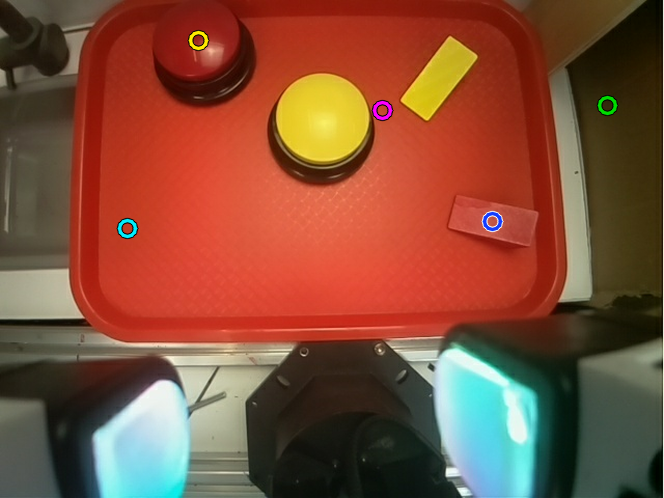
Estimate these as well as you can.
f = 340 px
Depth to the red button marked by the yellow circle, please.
~10.5 inches
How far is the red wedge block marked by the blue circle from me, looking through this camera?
~11.0 inches
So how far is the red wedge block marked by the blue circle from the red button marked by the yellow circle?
~11.1 inches
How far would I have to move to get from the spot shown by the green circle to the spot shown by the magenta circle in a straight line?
~7.9 inches
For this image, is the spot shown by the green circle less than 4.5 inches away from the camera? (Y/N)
N
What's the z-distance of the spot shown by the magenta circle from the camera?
~11.7 inches
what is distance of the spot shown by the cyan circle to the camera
~11.4 inches
